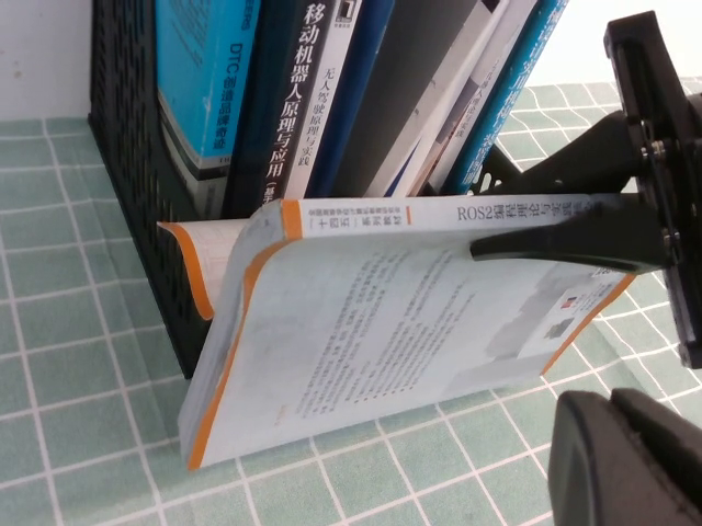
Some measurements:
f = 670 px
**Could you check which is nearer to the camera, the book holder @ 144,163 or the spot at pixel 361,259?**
The spot at pixel 361,259.

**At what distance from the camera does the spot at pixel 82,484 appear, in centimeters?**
36.8 centimeters.

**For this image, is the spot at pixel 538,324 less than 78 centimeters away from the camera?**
Yes.

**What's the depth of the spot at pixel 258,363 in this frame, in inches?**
12.0 inches.

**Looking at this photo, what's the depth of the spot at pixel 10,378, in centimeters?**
39.7 centimeters.

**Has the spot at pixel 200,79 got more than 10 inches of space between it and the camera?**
Yes.

